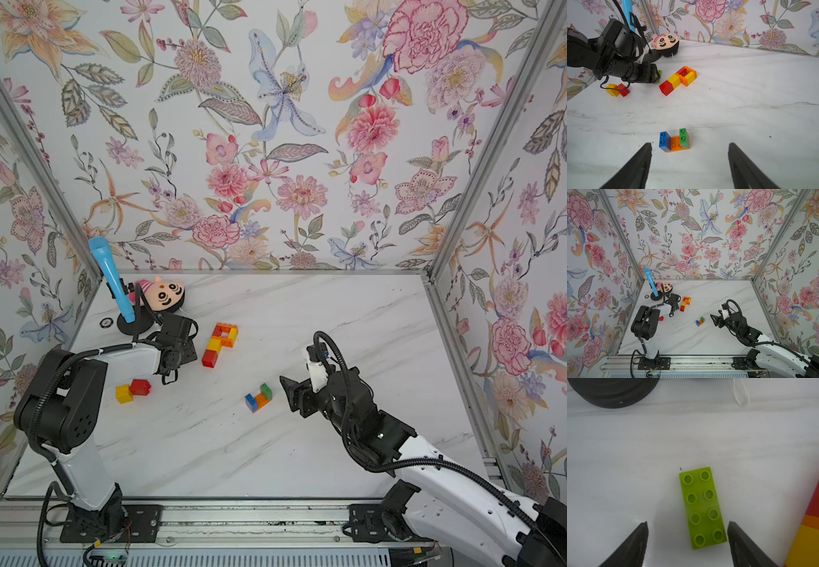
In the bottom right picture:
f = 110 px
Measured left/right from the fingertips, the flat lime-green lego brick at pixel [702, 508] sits 1.2 cm right.
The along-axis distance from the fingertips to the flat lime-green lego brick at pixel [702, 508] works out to 1.3 cm.
